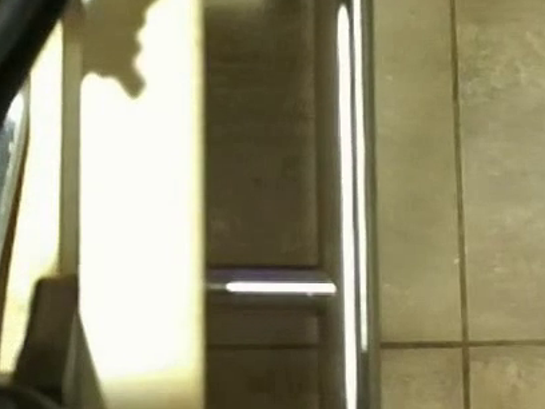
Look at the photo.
* **relative depth pixel (225, 66) wrt pixel (75, 259) (meters):** 0.766
* **pixel (262, 177) z distance from camera (meters):** 0.951
* **pixel (424, 34) z distance from camera (meters):** 0.976
* **pixel (444, 276) distance from viewpoint (meters):** 0.954
